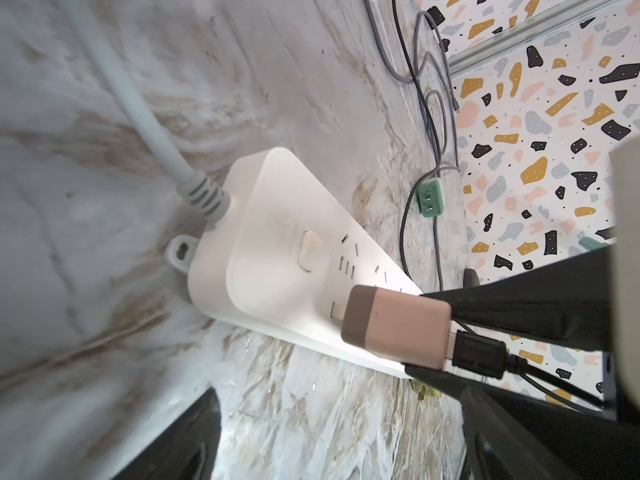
Q: distance between the surface at (312, 328) and the surface at (89, 152) (cm)? Answer: About 10.2 cm.
Camera-to-surface at (342, 371) range (cm)? Answer: About 18.8 cm.
Is the camera closer to the surface at (193, 285) than to the surface at (534, 160)? Answer: Yes.
For this image, determine the depth of the surface at (220, 359). (Unit: cm) Answer: About 12.2 cm.
Measured from the camera, is the surface at (89, 152) farther than the surface at (312, 328)? Answer: No.
How far away from the viewer does the surface at (435, 400) sit (cm)? Answer: About 32.8 cm.
If you measured straight from the surface at (534, 160) to the surface at (435, 400) with a ruler, what would you get (cm)? Answer: About 57.1 cm.
